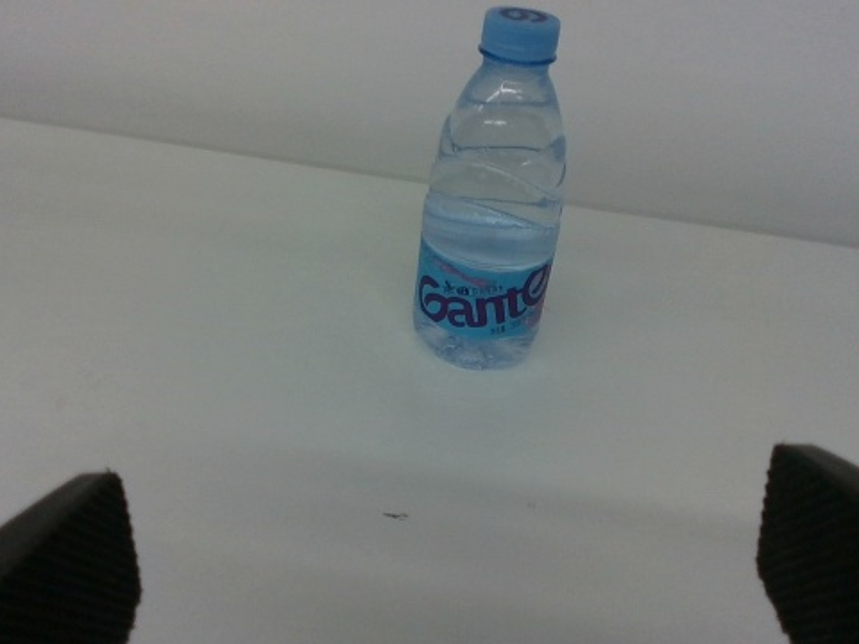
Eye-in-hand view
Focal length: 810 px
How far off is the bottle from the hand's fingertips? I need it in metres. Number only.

0.240

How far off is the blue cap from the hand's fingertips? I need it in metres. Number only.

0.235

